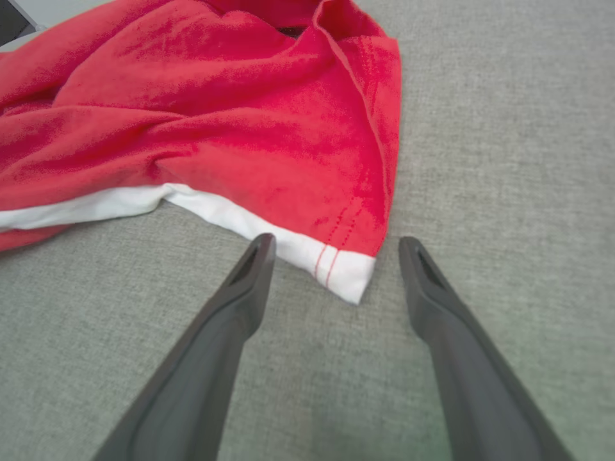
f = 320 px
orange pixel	no orange visible
